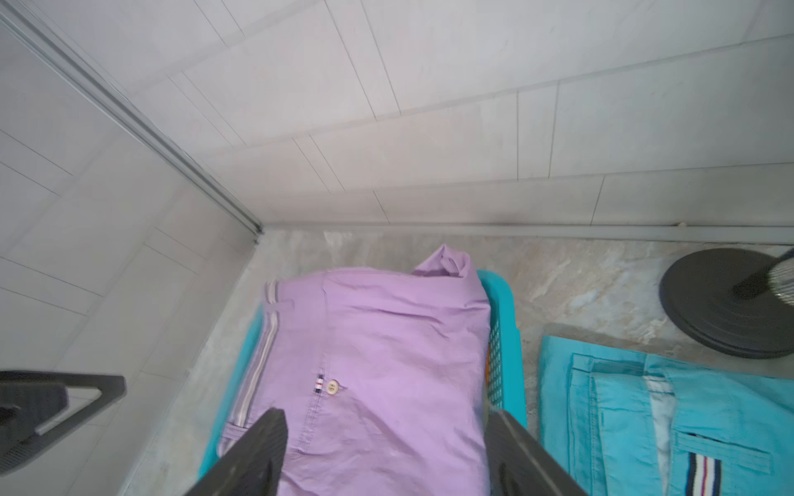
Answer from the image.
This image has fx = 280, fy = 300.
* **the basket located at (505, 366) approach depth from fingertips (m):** 0.123
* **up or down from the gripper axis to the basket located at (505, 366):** down
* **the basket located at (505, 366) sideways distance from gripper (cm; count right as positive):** 10.5
